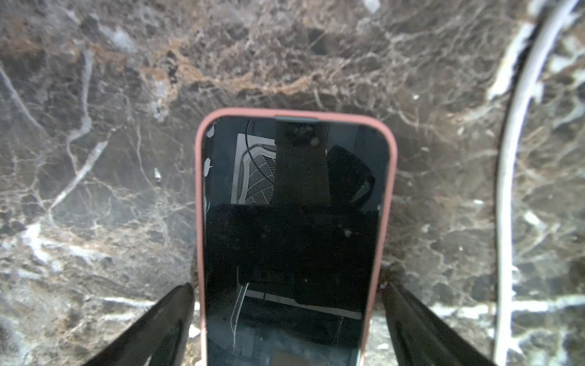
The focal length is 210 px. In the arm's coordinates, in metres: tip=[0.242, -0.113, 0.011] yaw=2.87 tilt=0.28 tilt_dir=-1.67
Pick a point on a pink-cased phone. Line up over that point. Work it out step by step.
Pink-cased phone: at (292, 222)
Spot straight below the gripper: (287, 292)
Gap right in the picture ≈ 0.002 m
Gap up in the picture ≈ 0.032 m
Picture right, in the arm's axes = (cos(yaw), sin(yaw)) = (cos(2.87), sin(2.87)) = (-0.963, 0.268)
Picture up, in the arm's axes = (-sin(yaw), cos(yaw)) = (-0.268, -0.963)
Move = gap right · picture right + gap up · picture up = 0.002 · (-0.963, 0.268) + 0.032 · (-0.268, -0.963) = (-0.011, -0.030) m
Target = tip + move = (0.242, -0.113) + (-0.011, -0.030) = (0.231, -0.143) m
Distance to move = √((-0.011)² + (-0.030)²) = 0.032 m
Lined up to begin with (within 0.02 m)? 0.032 ≥ 0.02, so no
